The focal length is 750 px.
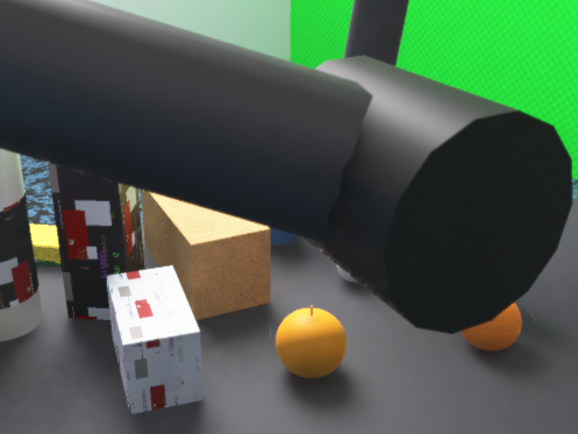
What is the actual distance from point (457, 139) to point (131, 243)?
58.7 centimetres

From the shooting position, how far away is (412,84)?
35.9 centimetres

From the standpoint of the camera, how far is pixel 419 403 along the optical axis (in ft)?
2.396

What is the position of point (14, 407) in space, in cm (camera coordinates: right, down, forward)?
(-26.4, 18.4, 71.1)

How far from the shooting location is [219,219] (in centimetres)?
87.0

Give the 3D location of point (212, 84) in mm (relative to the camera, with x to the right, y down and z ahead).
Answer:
(-34, -59, 335)

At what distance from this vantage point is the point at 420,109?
33.2 centimetres

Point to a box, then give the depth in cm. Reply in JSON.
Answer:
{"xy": [209, 255], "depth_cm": 82.7}

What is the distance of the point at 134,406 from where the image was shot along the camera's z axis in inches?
27.68

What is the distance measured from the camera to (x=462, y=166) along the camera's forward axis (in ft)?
1.043

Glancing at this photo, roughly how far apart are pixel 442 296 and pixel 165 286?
467mm

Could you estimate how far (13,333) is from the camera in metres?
0.813

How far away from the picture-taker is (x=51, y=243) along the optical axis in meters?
0.957
